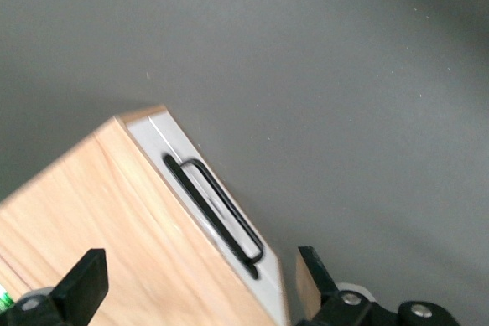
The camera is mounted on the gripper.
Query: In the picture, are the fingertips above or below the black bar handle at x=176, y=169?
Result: Below.
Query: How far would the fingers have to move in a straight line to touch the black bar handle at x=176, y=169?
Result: Approximately 24.8 cm.
